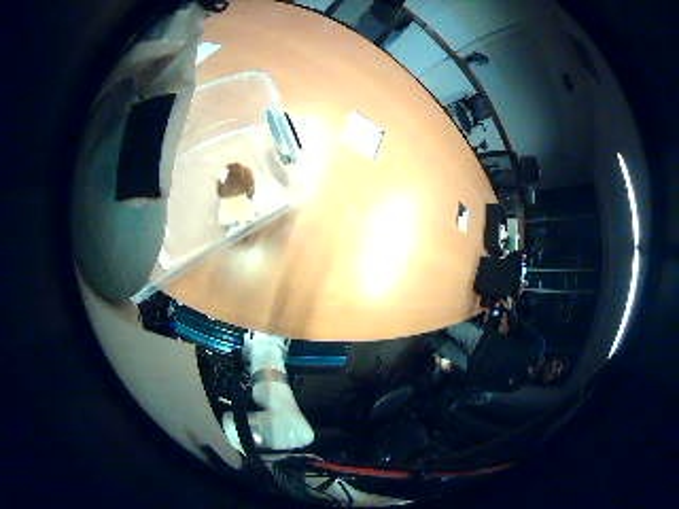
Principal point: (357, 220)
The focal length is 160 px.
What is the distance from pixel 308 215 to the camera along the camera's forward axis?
0.42 metres

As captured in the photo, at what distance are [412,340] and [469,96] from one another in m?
3.67

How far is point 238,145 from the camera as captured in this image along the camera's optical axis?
32.4 centimetres

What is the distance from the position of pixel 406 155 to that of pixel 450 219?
0.44 metres

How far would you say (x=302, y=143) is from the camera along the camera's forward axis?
0.42 metres

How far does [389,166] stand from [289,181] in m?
0.40

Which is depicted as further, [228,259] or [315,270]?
[315,270]

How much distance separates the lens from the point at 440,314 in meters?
0.74

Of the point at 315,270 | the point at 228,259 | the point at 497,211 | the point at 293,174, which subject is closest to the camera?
the point at 293,174

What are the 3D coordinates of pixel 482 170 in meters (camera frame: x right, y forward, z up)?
(1.161, 1.208, 0.429)

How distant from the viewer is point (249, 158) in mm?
339

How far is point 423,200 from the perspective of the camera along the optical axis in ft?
2.23

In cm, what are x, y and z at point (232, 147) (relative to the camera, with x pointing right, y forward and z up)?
(-32.4, 31.5, 17.7)

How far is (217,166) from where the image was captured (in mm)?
297

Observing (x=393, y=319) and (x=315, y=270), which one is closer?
(x=315, y=270)

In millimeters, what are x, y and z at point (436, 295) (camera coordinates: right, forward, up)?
(399, 713, -409)

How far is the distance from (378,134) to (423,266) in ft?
1.92

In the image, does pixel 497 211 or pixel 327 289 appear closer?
pixel 327 289

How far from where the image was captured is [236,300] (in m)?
0.31

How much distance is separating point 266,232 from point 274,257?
0.227ft

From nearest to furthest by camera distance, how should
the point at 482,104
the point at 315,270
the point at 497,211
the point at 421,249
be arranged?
the point at 315,270 → the point at 421,249 → the point at 497,211 → the point at 482,104

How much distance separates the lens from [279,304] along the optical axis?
0.37 m

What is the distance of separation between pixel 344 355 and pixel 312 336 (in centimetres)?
19.8
